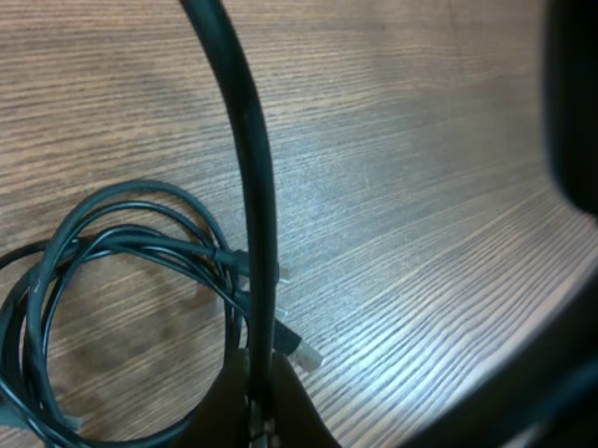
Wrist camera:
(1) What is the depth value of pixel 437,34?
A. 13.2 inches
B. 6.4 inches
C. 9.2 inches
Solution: A
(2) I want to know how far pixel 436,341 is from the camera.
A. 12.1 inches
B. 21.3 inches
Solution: A
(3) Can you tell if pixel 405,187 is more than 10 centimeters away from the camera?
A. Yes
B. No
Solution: A
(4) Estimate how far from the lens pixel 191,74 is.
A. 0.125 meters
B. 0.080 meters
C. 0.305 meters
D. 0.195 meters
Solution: D
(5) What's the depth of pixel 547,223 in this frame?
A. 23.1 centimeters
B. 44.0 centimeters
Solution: B
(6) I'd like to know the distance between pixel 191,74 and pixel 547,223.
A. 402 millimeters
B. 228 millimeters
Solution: A
